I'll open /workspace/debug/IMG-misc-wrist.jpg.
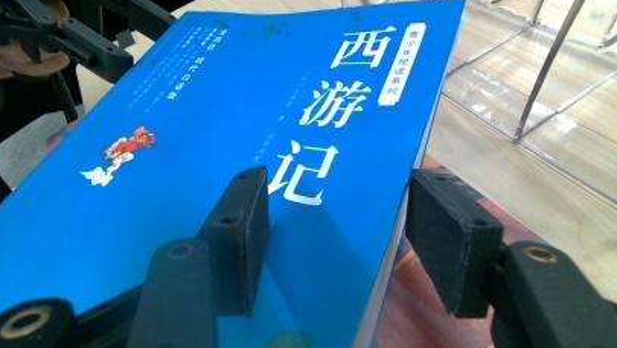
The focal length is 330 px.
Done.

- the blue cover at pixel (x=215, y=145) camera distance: 14.5 cm.
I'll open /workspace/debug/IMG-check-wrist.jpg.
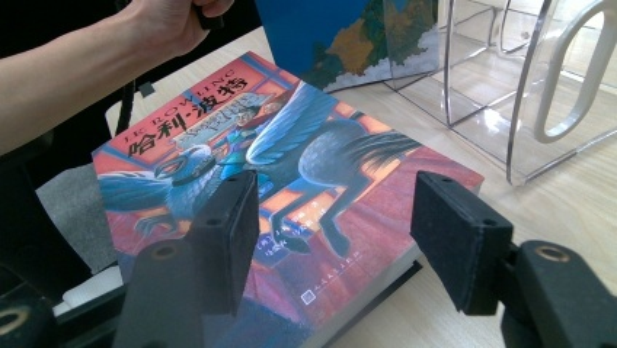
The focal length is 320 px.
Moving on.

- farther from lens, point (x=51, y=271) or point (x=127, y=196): Point (x=51, y=271).
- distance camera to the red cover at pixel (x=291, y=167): 18.9 cm.
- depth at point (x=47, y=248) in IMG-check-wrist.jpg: 42.5 cm.
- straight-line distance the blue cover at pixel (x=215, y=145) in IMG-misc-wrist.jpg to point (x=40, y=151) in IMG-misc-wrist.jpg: 180.4 cm.
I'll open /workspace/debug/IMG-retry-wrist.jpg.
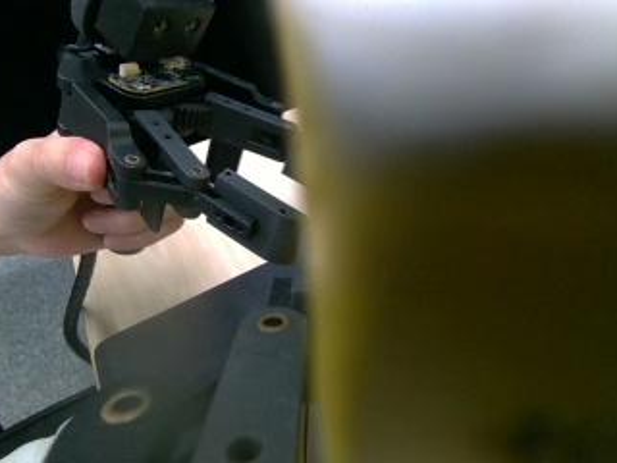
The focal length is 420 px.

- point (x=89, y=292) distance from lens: 37.1 cm.
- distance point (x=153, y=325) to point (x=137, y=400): 24.1 cm.
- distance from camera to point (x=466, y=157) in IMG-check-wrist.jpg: 25.1 cm.
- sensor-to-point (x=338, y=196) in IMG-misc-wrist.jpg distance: 9.9 cm.
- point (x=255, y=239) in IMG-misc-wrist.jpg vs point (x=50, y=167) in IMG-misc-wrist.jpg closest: Point (x=255, y=239) in IMG-misc-wrist.jpg.
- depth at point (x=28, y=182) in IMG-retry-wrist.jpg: 19.7 cm.
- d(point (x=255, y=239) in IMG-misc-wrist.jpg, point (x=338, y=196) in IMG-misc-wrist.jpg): 3.2 cm.
